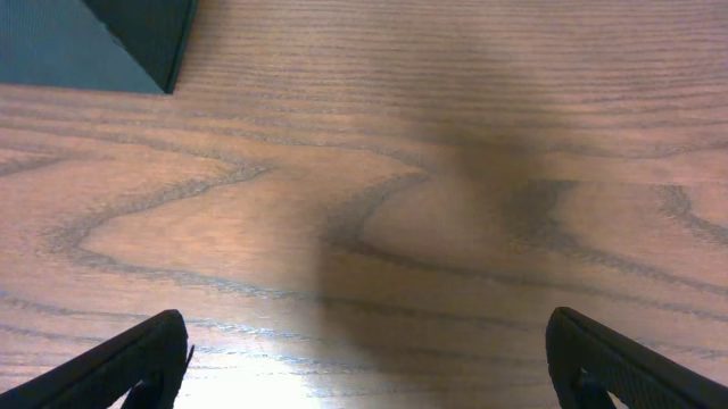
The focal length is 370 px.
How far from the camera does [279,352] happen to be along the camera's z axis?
6.72 inches

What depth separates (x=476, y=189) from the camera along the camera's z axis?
0.630 feet

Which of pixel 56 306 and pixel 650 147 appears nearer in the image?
pixel 56 306

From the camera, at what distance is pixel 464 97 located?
20.7 cm

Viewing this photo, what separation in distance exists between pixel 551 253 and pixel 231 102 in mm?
187

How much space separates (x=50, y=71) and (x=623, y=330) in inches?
12.43

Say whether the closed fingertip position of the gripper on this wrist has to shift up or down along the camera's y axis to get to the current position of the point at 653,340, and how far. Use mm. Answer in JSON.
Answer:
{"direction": "down", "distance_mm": 29}

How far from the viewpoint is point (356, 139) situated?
7.88 inches

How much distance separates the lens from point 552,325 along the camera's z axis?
3.61 inches

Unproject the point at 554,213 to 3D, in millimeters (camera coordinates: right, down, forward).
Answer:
(99, 5, 188)

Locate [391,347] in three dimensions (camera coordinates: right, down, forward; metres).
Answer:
(0.015, 0.067, 0.171)

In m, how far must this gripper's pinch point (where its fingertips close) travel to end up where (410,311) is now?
0.086

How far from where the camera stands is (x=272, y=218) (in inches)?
7.41

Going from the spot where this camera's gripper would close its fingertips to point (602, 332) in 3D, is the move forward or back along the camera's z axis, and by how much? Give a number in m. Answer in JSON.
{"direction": "back", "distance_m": 0.020}

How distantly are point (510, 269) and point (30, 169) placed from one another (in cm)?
25.5

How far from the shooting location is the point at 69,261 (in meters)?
0.182

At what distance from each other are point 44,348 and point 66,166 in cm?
9.2

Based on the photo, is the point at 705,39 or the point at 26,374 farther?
the point at 705,39

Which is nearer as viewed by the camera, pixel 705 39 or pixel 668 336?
pixel 668 336

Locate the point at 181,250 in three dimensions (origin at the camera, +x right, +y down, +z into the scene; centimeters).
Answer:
(-8.9, 2.4, 18.4)

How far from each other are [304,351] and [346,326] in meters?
0.022

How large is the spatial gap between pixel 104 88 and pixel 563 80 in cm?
26.1

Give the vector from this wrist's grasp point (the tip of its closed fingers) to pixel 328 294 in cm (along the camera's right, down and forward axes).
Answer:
(-1.5, 0.9, 8.3)

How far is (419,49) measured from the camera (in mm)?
216

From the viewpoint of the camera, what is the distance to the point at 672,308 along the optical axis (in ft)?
0.573
